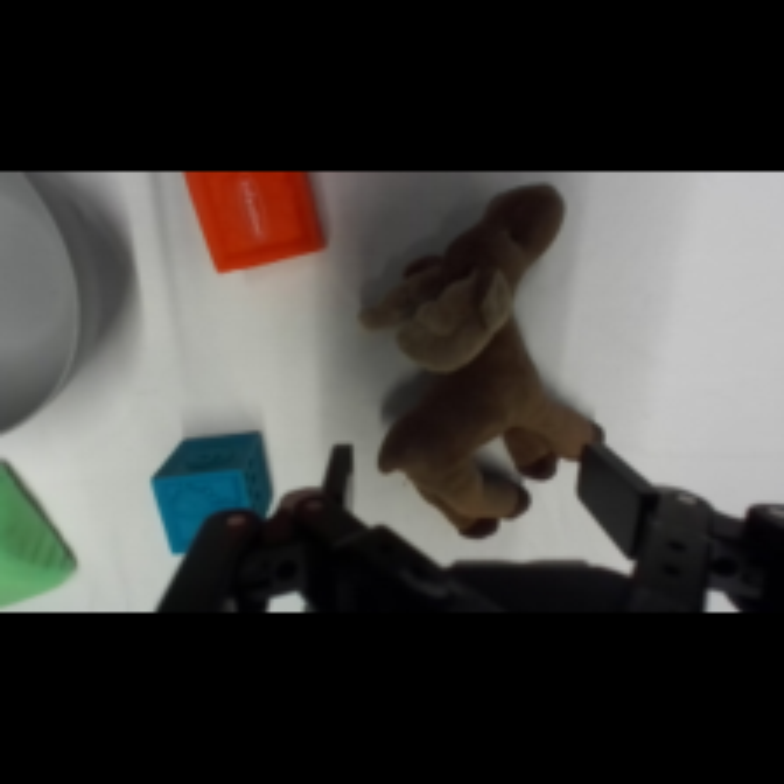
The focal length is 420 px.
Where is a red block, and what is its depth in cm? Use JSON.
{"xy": [257, 215], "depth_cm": 21.1}
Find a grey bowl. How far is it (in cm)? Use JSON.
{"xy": [54, 299], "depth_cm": 26.5}
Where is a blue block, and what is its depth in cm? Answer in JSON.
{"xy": [211, 488], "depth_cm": 25.8}
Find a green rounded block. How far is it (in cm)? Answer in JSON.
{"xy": [26, 540], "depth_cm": 29.2}
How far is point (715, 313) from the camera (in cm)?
29.3
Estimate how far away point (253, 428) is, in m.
0.299
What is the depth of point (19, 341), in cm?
27.0
